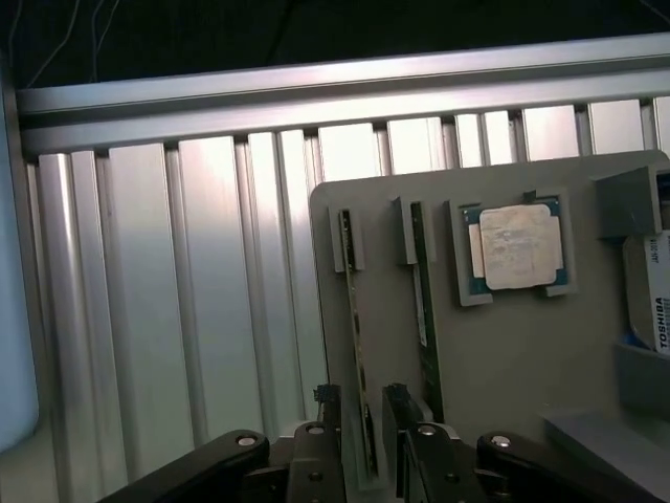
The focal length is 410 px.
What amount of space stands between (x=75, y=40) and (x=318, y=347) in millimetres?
1265

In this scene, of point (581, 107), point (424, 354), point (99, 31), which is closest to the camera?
point (424, 354)

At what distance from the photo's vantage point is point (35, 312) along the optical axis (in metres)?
0.210

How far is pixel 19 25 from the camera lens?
109.3cm

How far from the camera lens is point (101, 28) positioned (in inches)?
42.98

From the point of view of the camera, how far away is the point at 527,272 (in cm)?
21.6

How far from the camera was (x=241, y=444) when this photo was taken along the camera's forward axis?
99mm

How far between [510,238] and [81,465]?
0.881 feet

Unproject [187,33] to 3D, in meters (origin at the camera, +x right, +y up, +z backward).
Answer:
(-0.388, 0.595, -1.085)

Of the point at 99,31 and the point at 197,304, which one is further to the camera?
the point at 99,31

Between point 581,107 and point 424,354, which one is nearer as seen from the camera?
point 424,354

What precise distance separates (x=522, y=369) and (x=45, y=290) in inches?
10.72

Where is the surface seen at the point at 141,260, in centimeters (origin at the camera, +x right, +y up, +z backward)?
(-10.9, -0.2, -23.2)

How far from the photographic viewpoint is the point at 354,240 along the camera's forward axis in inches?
8.08

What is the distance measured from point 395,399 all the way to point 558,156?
7.23 inches

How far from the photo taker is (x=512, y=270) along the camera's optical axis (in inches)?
8.48

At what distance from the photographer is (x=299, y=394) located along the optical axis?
0.763ft

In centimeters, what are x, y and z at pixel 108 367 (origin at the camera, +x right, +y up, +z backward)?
(-12.8, -6.2, -23.1)

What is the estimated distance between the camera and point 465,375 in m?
0.227

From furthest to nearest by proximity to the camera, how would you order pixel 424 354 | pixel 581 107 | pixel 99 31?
pixel 99 31, pixel 581 107, pixel 424 354

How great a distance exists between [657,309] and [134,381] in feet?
0.916

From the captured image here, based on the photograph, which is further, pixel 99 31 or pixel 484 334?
pixel 99 31

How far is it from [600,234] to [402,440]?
0.616ft
